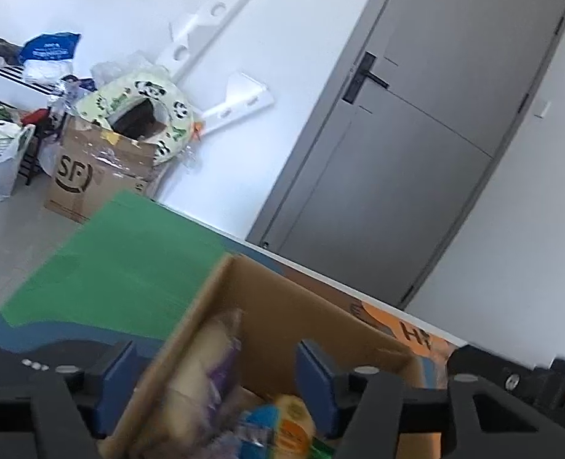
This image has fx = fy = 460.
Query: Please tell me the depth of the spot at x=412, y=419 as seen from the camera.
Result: 3.7in
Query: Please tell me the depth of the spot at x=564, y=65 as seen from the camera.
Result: 65.2in
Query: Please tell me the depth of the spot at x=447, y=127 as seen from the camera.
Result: 75.6in
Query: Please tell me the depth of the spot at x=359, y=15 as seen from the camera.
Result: 68.5in
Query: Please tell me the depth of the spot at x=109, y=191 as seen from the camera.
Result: 66.0in
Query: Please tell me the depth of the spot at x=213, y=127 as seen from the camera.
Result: 69.8in
